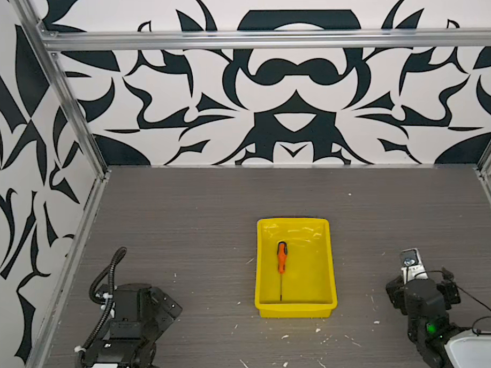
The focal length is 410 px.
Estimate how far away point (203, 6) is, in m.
0.911
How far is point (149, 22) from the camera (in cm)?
94.1
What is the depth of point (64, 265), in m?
1.082
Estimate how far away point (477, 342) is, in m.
0.607
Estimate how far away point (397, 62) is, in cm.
102.0
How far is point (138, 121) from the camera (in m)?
1.151
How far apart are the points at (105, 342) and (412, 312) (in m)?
0.522
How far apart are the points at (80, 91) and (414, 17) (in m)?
0.855
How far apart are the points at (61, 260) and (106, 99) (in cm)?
44.9
